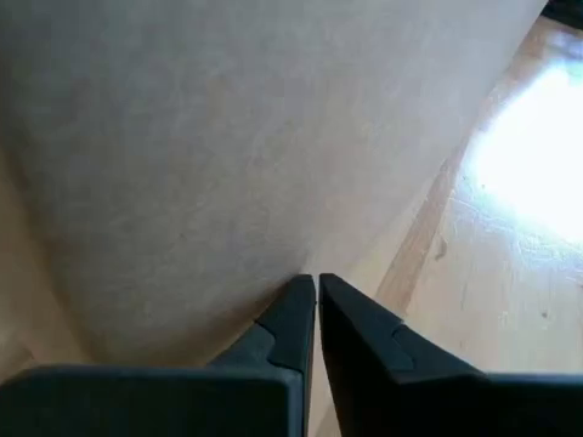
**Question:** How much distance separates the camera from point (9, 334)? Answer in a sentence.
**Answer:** Point (9, 334) appears at a camera distance of 13.6 centimeters.

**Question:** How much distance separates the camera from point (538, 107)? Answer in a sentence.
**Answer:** Point (538, 107) appears at a camera distance of 34.4 centimeters.

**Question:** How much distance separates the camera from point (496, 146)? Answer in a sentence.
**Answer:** Point (496, 146) appears at a camera distance of 28.9 centimeters.

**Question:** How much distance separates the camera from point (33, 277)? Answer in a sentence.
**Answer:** Point (33, 277) appears at a camera distance of 6.1 centimeters.

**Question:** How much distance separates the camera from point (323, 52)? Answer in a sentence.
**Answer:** Point (323, 52) appears at a camera distance of 7.1 centimeters.

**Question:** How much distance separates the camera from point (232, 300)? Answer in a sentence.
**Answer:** Point (232, 300) appears at a camera distance of 8.9 centimeters.

